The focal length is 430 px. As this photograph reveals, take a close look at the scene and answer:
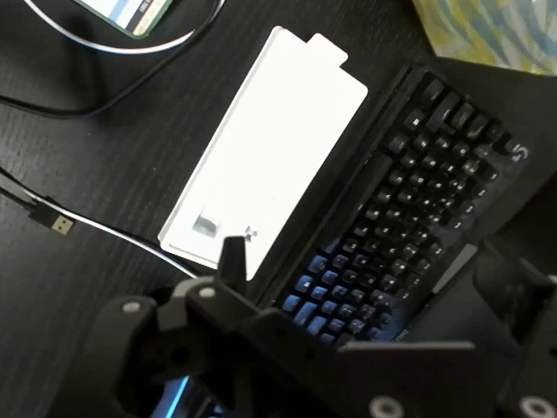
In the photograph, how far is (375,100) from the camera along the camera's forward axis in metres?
0.387

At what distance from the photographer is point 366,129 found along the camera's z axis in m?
0.396

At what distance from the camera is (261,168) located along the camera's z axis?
37.9 centimetres

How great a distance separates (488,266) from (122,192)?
0.292 m

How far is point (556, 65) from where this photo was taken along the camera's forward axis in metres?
0.266

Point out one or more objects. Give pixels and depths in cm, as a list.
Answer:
- keyboard (403,192): 39.2 cm
- white box (266,144): 37.1 cm

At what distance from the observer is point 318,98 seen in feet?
1.205

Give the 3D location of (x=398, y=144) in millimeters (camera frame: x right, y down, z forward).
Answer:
(106, -57, 373)

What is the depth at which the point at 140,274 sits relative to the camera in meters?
0.390

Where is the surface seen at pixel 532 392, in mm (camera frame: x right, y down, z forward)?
(44, 32, 73)

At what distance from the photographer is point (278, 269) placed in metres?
0.424

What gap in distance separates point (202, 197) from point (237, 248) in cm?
23.6

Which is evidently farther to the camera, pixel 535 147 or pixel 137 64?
pixel 535 147

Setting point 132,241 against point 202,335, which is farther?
point 132,241

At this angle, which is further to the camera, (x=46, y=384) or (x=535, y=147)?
(x=535, y=147)

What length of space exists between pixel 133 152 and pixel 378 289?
0.268 metres

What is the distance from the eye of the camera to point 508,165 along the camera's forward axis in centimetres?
41.2

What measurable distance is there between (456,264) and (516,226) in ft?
0.303
